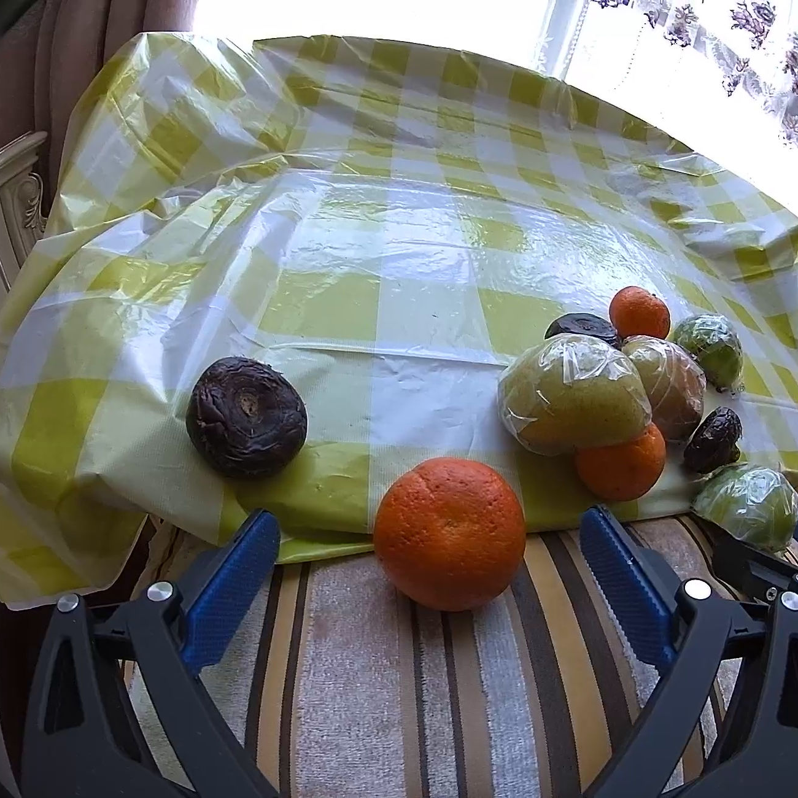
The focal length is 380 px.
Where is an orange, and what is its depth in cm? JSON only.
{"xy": [448, 538], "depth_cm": 9.2}
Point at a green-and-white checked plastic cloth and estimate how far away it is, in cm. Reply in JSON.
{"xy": [376, 220], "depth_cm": 25.0}
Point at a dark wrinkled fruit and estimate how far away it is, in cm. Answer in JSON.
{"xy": [247, 417], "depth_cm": 10.8}
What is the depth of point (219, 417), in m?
0.10
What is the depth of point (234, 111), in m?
0.28
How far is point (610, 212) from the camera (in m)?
0.42
